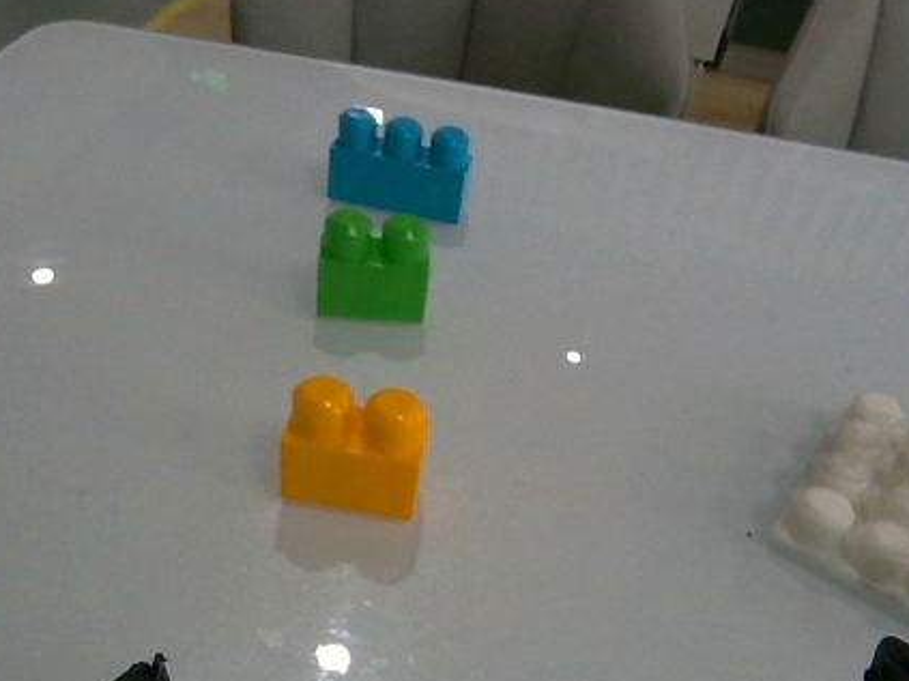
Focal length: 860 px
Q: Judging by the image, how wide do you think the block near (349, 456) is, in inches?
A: 2.4 in
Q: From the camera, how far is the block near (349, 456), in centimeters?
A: 37.2 cm
